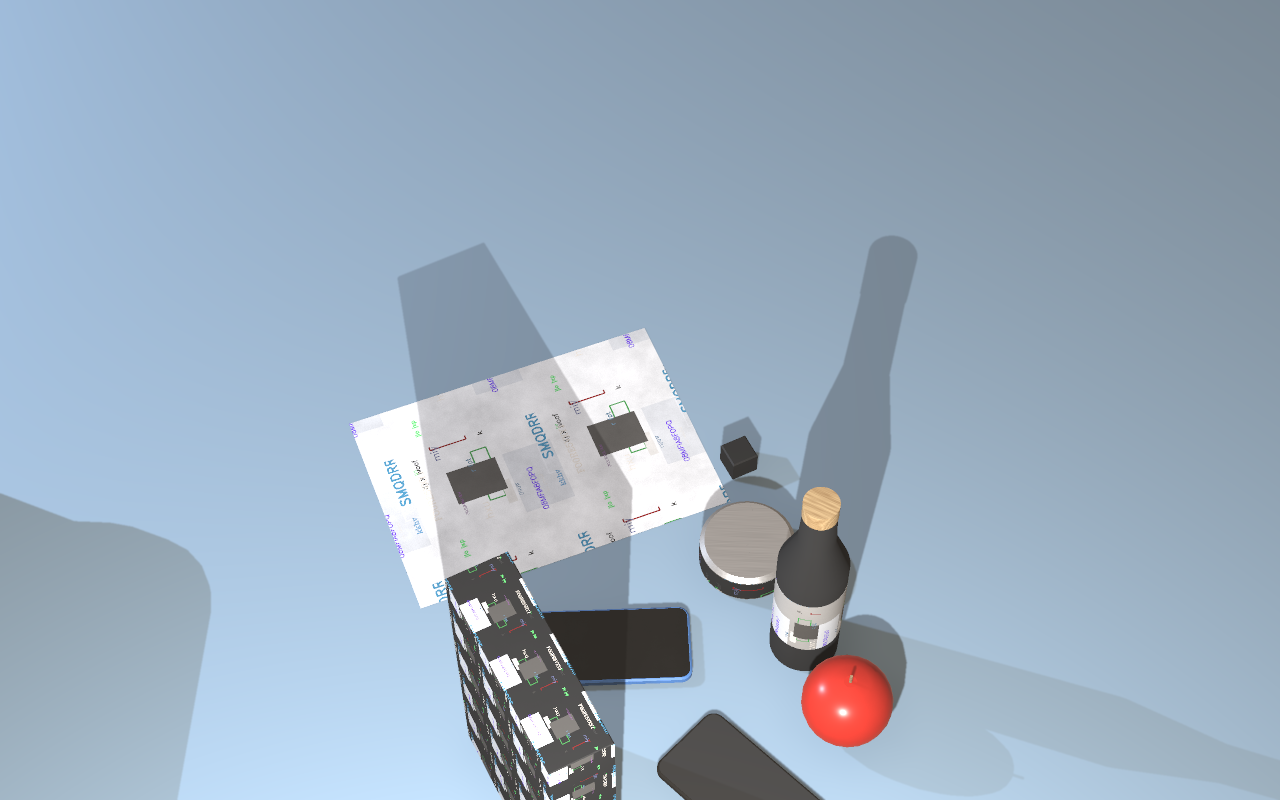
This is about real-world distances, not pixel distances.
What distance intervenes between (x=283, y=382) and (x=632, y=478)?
347mm

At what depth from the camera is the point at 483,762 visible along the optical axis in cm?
181.6

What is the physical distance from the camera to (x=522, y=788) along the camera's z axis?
5.468 feet

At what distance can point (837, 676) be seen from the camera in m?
1.79

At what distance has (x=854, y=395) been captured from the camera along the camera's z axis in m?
2.03

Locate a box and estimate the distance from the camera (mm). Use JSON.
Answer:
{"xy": [524, 692], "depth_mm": 1557}

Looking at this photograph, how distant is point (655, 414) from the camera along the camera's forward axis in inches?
79.50

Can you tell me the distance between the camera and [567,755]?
1.53 metres

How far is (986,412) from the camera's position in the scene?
2021mm

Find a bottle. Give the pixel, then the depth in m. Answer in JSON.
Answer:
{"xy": [810, 586], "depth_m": 1.751}

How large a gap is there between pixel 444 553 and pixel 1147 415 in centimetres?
66.7

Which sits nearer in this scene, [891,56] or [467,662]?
[467,662]

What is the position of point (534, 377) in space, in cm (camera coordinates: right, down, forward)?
(-10.0, -2.1, 204.3)

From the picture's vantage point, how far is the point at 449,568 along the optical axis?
192.7cm

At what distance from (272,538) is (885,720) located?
1.882ft

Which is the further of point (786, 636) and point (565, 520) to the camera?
point (565, 520)

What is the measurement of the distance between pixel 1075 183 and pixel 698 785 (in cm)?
76.4

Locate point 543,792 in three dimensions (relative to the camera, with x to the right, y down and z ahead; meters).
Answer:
(-0.070, 0.287, 1.577)
